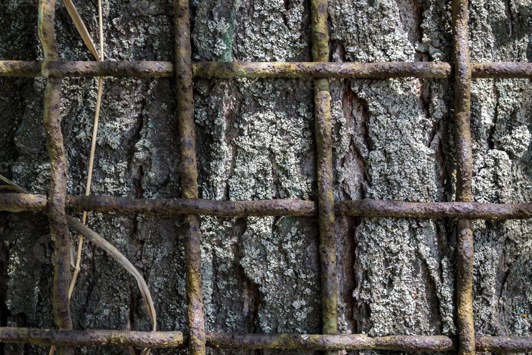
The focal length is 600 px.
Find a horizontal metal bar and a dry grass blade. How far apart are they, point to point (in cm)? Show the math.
Horizontal metal bar: at (322, 70), depth ≈ 22.5 cm
Dry grass blade: at (118, 260), depth ≈ 23.1 cm
Gap across the image ≈ 10.7 cm
Depth gap = 23.1 - 22.5 = 0.6 cm
Straight-line distance = sqrt(gap across the image^2 + depth gap^2) = sqrt(10.7^2 + 0.6^2) = 10.7 cm
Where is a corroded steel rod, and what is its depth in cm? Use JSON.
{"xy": [330, 341], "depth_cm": 22.7}
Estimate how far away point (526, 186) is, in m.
0.240
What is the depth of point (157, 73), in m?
0.226
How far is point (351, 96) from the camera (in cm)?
23.4
